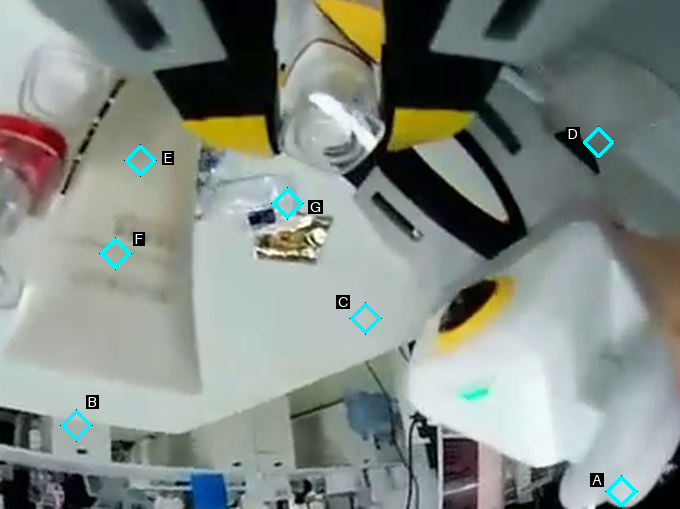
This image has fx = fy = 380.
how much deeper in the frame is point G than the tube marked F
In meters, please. 0.208 m.
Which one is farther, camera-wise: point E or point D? Point D.
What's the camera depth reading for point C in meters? 0.506 m.
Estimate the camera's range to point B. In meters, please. 1.586 m.
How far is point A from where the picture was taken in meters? 0.060 m.
